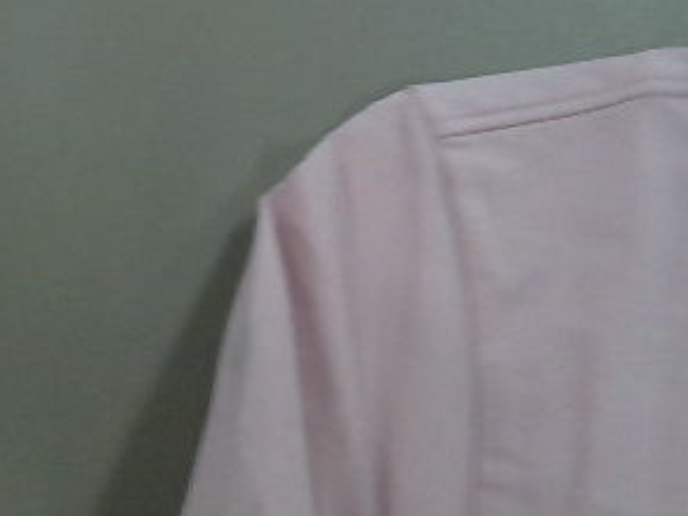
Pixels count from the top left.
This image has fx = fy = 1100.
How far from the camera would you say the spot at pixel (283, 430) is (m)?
0.232 meters
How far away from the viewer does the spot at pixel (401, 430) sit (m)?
0.263 meters
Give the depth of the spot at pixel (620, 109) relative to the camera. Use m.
0.305 meters
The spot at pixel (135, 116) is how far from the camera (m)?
0.277 meters
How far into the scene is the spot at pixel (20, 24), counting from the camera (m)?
0.279 meters
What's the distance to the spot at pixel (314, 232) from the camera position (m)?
0.274 meters
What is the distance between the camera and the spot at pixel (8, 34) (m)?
0.278 meters
